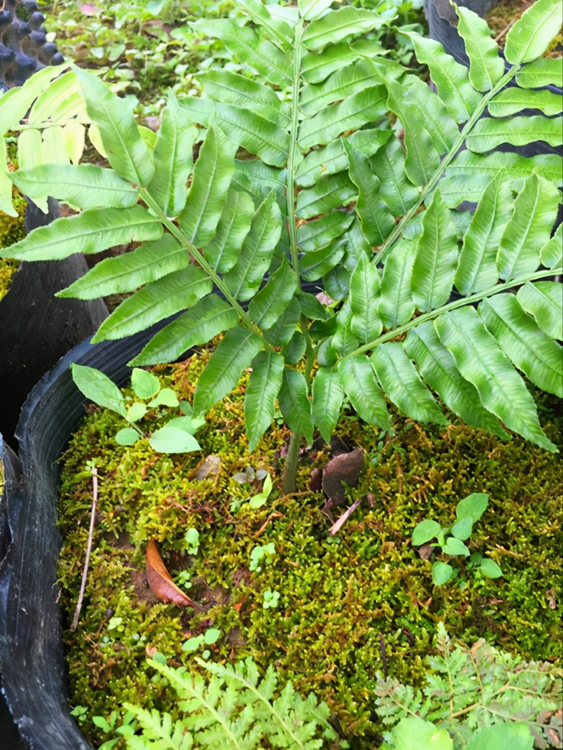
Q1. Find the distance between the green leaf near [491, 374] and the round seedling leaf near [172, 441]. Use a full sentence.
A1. The real-world distance between the green leaf near [491, 374] and the round seedling leaf near [172, 441] is approximately 19.7 cm.

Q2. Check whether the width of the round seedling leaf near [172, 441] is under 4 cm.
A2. yes

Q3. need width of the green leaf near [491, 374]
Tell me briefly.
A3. Measured across, the green leaf near [491, 374] comes to 1.8 cm.

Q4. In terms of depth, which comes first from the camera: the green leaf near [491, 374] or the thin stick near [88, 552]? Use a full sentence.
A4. Looking at the green leaf near [491, 374] and the thin stick near [88, 552], what sits nearer the lens is the green leaf.

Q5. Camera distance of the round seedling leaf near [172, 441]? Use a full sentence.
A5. The round seedling leaf near [172, 441] is at a depth of 44.2 cm.

